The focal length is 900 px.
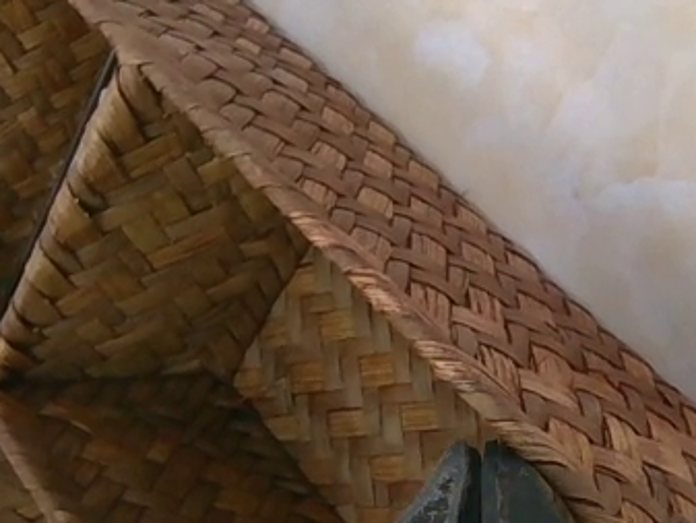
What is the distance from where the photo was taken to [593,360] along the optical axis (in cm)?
17.9

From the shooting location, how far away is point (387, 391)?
0.238 meters

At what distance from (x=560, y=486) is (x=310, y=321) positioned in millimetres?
132

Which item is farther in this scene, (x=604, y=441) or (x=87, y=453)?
(x=87, y=453)

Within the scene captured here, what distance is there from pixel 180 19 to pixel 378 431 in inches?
4.49

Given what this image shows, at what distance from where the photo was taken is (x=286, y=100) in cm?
22.3

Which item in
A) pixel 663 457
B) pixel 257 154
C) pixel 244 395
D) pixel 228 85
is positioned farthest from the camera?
pixel 244 395

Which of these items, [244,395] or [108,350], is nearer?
[108,350]

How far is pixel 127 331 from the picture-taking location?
0.785 ft

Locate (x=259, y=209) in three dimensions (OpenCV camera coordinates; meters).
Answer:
(-0.021, -0.013, 0.239)

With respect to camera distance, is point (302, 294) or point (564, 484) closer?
point (564, 484)

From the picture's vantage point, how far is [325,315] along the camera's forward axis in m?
0.253

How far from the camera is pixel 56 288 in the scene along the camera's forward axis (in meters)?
0.219

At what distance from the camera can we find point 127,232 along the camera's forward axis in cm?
22.0

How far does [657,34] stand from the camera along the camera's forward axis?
199 millimetres

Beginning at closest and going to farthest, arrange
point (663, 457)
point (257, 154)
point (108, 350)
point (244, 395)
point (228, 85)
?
point (663, 457) → point (257, 154) → point (228, 85) → point (108, 350) → point (244, 395)

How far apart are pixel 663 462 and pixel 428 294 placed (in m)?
0.053

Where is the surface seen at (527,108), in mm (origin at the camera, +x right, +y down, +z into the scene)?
(45, -38, 221)

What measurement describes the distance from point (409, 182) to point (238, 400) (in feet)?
0.298

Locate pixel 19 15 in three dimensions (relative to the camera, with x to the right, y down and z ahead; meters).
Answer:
(-0.090, -0.068, 0.277)

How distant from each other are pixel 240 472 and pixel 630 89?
0.460 ft

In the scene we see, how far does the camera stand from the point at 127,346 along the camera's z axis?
0.242m

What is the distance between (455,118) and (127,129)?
8.1 centimetres
